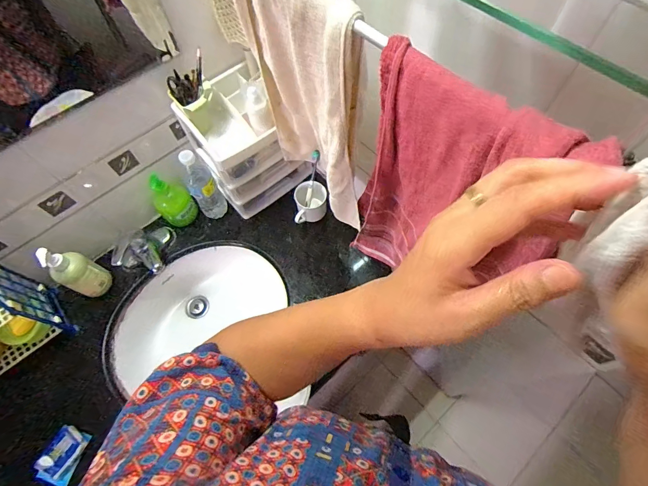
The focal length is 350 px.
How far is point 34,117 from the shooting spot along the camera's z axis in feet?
3.78

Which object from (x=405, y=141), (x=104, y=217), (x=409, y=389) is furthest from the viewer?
(x=409, y=389)

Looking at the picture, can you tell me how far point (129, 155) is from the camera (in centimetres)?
76.6

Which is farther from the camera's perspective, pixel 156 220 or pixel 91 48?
pixel 91 48

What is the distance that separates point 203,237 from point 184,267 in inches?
3.84

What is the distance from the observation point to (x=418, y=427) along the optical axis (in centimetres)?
135.5

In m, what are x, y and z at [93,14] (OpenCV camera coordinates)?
(-1.109, -1.097, 1.683)

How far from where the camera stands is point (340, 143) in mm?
480

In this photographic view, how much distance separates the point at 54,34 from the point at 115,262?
133.9 cm

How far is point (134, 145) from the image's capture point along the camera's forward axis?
76.9cm

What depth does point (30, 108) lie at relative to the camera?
112.1 centimetres

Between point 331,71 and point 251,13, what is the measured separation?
18.9 cm

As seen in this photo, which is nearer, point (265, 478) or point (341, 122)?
point (265, 478)

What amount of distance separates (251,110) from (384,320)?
61.1 cm

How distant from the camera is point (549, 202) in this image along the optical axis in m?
0.16

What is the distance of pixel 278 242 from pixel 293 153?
25.6cm

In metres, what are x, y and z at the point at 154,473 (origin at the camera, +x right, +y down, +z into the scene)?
(-0.113, 0.154, 0.234)

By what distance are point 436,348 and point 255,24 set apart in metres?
1.25

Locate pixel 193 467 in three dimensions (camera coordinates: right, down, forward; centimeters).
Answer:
(-9.2, 15.8, 24.6)

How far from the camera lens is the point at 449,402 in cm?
133.4

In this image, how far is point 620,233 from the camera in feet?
0.43

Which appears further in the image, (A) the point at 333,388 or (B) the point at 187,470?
(A) the point at 333,388

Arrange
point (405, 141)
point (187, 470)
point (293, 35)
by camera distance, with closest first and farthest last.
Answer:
point (187, 470) < point (405, 141) < point (293, 35)
